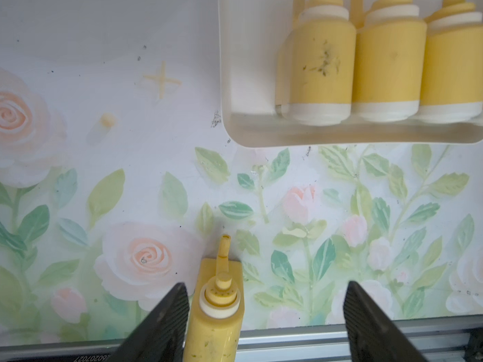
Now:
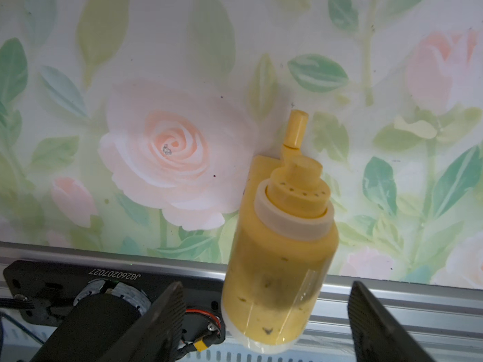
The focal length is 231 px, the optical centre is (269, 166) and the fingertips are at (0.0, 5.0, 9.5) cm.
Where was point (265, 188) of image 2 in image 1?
[204, 291]
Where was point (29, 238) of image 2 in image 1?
[23, 339]
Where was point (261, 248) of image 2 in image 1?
[202, 326]
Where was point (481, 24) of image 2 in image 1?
[314, 182]
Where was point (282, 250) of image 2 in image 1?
[212, 325]
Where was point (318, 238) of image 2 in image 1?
[231, 315]
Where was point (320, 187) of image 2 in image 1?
[230, 288]
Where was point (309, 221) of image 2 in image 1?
[226, 307]
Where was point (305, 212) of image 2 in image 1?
[223, 302]
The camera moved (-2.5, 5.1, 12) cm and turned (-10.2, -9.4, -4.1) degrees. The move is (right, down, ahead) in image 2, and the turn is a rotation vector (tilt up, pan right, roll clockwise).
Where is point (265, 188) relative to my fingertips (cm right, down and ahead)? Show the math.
Match in image 1: (204, 291)
Lens distortion: small, but non-square pixels can throw off triangulation
Depth by eye ~ 9.8 cm
Right of the camera = (x - centre x) * depth / focal length = (265 - 269) * 9.8 / 231 = -0.2 cm
Down from the camera = (y - centre y) * depth / focal length = (188 - 166) * 9.8 / 231 = 0.9 cm
Offset = (right, down, depth) - fingertips = (-0.2, 0.9, 9.8) - (0.0, 5.0, 9.5) = (-0.2, -4.1, 0.3) cm
Between the fingers? no
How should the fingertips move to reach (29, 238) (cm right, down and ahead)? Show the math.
Match in image 1: (23, 339)
Lens distortion: small
Corrected for the turn = (23, 339) rotated by (10.2, 9.4, 4.1) degrees = (102, 252)
Disparity in x = 102 - 29 = 73 px
Pixels from centre = 102 - 269 = -167 px
Depth = (focal length * move right - pixels from centre * move ahead) / disparity = (231 * (-2.5) - (-167) * 12) / 73 = (-577.5 - (-2004)) / 73 = 1426.5 / 73 = 19.5 cm
Right of the camera ~ -20.2 cm
Down from the camera ~ 5.7 cm
Offset = (right, down, depth) - fingertips = (-20.2, 5.7, 19.5) - (0.0, 5.0, 9.5) = (-20.2, 0.7, 10.0) cm
Between the fingers? no
